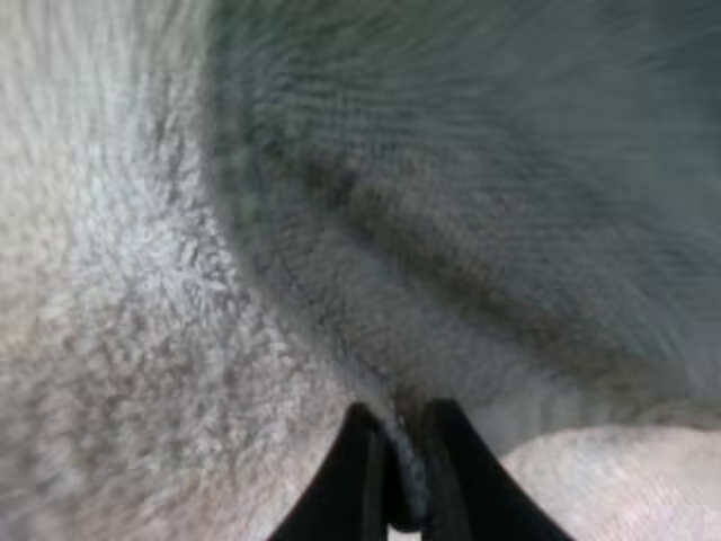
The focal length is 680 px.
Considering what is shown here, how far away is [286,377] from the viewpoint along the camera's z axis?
0.351ft

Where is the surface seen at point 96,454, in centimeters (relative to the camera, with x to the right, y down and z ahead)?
(-4.7, 2.9, 11.6)

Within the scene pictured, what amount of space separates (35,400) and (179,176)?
4.6 centimetres

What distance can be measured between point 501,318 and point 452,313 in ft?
0.036

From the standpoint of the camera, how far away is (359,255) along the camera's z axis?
0.112m

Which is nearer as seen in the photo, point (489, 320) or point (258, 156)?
point (258, 156)

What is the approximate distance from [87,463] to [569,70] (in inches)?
4.17

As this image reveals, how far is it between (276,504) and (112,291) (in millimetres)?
53

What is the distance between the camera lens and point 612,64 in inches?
4.86

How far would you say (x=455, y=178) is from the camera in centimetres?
11.6

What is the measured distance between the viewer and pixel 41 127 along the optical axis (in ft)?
0.335

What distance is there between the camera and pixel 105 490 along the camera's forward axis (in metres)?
0.118

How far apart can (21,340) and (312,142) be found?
54mm

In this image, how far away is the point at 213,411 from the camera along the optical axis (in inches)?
4.93

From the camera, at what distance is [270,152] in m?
0.100

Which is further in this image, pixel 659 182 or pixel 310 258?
pixel 659 182

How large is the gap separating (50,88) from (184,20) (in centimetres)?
2.7

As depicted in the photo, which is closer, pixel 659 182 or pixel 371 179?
pixel 371 179

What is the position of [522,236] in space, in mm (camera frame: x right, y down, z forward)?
(27, -9, 125)

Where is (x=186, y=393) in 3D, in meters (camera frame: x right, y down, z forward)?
(-0.034, 0.020, 0.122)

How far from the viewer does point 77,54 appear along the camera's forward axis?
0.092 meters
